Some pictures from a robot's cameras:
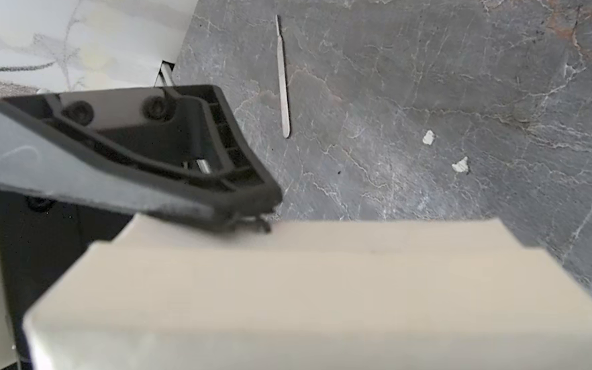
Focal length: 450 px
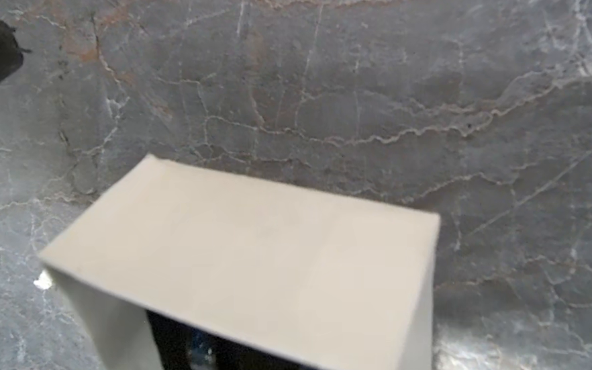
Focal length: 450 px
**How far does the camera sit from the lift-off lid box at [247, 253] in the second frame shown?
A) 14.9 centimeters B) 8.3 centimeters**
B) 8.3 centimeters

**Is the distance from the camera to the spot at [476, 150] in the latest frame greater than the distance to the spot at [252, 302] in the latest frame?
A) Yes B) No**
A) Yes

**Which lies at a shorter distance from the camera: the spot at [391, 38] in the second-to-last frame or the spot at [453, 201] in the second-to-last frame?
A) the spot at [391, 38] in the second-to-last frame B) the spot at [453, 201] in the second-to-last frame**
B) the spot at [453, 201] in the second-to-last frame

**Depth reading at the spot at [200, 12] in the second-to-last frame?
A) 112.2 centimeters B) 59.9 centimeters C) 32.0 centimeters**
B) 59.9 centimeters

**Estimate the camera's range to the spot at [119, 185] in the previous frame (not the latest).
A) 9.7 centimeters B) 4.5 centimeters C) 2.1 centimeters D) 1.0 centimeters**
A) 9.7 centimeters

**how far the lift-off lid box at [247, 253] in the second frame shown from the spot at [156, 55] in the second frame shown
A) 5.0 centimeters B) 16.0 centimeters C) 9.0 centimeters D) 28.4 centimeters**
C) 9.0 centimeters

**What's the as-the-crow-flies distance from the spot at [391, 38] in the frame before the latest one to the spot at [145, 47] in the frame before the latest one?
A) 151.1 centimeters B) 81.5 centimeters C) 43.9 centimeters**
C) 43.9 centimeters

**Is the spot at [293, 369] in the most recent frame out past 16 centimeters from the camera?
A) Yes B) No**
B) No

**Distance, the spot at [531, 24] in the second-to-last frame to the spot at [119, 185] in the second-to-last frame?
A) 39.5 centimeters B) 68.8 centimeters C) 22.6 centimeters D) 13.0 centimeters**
C) 22.6 centimeters

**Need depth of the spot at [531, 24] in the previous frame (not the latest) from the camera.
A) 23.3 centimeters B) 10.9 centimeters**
A) 23.3 centimeters

